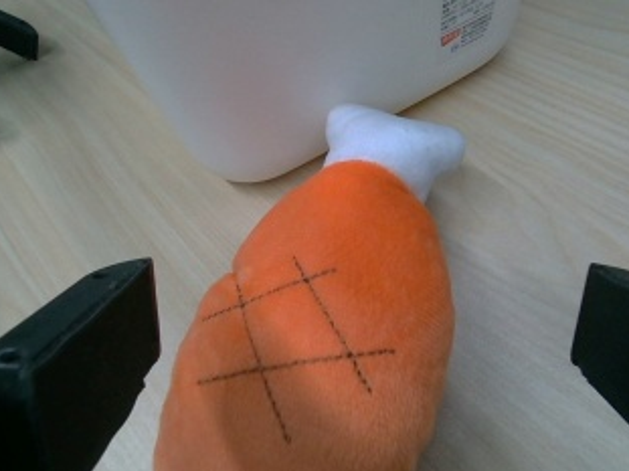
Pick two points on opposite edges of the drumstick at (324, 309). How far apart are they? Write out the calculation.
Physical size ≈ 6.7 cm
Edges: (215, 284), (451, 340)
Size in the image = √((451 − 215)² + (340 − 284)²) = 243 px
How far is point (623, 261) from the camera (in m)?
0.153
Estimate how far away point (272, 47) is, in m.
0.144
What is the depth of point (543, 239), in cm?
16.3
